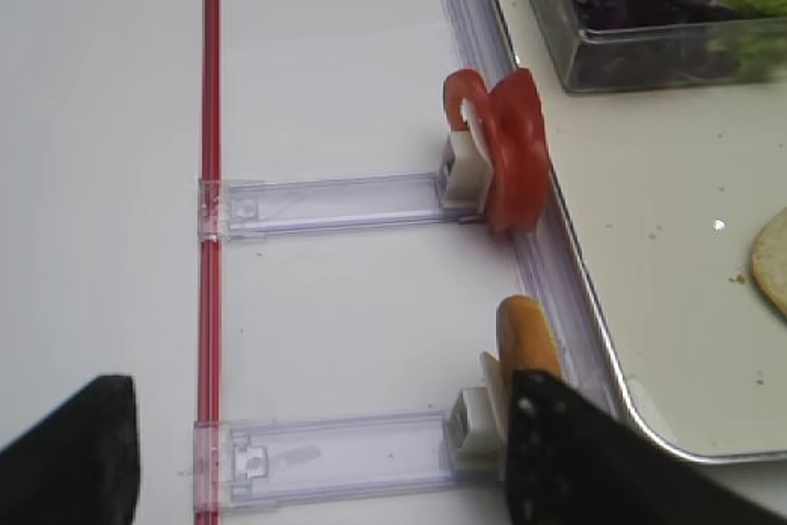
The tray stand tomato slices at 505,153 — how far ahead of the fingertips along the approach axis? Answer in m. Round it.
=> For the fingertips to be even with the tray stand tomato slices at 505,153, the arm must advance 0.24 meters.
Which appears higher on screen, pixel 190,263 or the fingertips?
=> Pixel 190,263 is higher in the picture.
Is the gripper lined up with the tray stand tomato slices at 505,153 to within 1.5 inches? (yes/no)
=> No.
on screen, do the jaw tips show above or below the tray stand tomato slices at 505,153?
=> In the image, the jaw tips are below the tray stand tomato slices at 505,153.
